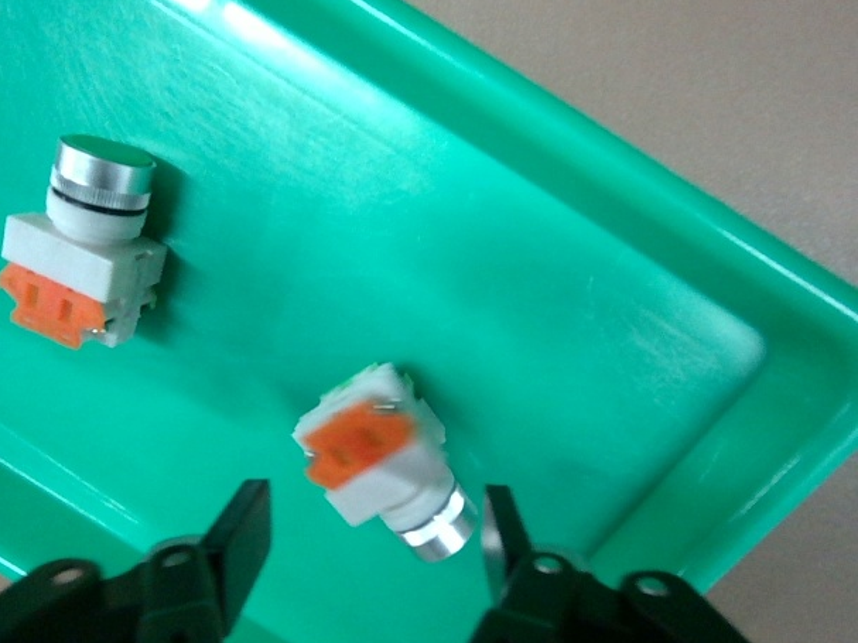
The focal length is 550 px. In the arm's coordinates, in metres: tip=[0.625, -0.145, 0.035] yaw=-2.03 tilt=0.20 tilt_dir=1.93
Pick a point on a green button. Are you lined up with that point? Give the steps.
Green button: at (378, 455)
Spot straight below the gripper: (380, 514)
Error right in the picture: about -0.001 m
Error up in the picture: about 0.020 m
Picture right, in the arm's axes = (cos(yaw), sin(yaw)) = (cos(-2.03), sin(-2.03)) = (-0.443, -0.896)
Picture up, in the arm's axes = (-sin(yaw), cos(yaw)) = (0.896, -0.443)
Move = error right * picture right + error up * picture up = -0.001 * (-0.443, -0.896) + 0.020 * (0.896, -0.443) = (0.018, -0.008) m
Target = tip + move = (0.625, -0.145) + (0.018, -0.008) = (0.643, -0.153) m
Distance to move = sqrt(0.018^2 + (-0.008)^2) = 0.01970 m
Lined up (within 0.02 m)? 0.01970 < 0.02, so yes
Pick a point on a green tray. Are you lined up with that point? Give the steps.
Green tray: at (632, 332)
Spot straight below the gripper: (380, 514)
Error right in the picture: about 0.078 m
Error up in the picture: about 0.054 m
Picture right, in the arm's axes = (cos(yaw), sin(yaw)) = (cos(-2.03), sin(-2.03)) = (-0.443, -0.896)
Picture up, in the arm's axes = (-sin(yaw), cos(yaw)) = (0.896, -0.443)
Move = error right * picture right + error up * picture up = 0.078 * (-0.443, -0.896) + 0.054 * (0.896, -0.443) = (0.014, -0.094) m
Target = tip + move = (0.625, -0.145) + (0.014, -0.094) = (0.639, -0.239) m
Distance to move = sqrt(0.014^2 + (-0.094)^2) = 0.095 m
Lined up (within 0.02 m)? 0.095 >= 0.02, so no
